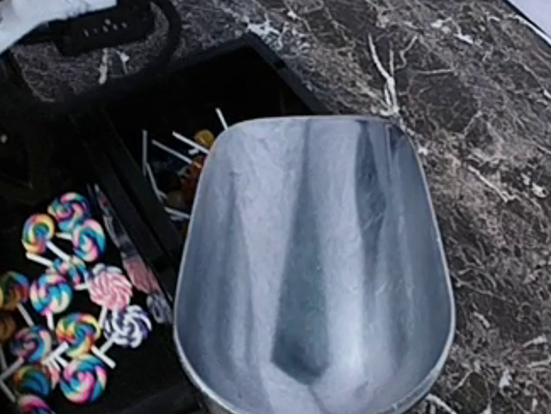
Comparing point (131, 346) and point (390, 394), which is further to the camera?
point (131, 346)

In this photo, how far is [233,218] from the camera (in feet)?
0.462

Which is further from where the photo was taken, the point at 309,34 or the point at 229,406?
the point at 309,34

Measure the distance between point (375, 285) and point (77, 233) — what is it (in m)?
0.242

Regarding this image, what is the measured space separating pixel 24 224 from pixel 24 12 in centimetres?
13.8

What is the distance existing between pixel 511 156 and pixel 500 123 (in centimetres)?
3.4

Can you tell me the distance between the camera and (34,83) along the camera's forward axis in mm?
388

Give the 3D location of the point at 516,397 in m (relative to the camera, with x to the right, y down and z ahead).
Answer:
(0.167, 0.137, 0.371)

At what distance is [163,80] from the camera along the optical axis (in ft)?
1.099

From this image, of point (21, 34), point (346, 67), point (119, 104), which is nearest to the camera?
point (21, 34)

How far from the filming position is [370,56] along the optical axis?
464mm

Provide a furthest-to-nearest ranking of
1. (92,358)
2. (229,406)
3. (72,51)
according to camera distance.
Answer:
1. (92,358)
2. (72,51)
3. (229,406)

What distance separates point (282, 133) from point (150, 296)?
0.589 feet

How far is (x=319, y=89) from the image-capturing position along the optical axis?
0.439 metres

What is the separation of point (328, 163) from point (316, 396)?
6.6 centimetres

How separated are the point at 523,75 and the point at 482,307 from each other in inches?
9.32

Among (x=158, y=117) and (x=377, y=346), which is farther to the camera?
(x=158, y=117)

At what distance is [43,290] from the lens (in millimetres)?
308

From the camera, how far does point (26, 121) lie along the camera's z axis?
0.272 m

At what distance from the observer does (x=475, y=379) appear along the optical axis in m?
0.371

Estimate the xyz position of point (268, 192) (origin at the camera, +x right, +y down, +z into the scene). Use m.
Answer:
(-0.002, -0.004, 0.148)

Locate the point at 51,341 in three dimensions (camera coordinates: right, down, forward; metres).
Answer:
(-0.122, 0.075, 0.297)

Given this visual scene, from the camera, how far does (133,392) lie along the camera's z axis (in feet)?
0.968
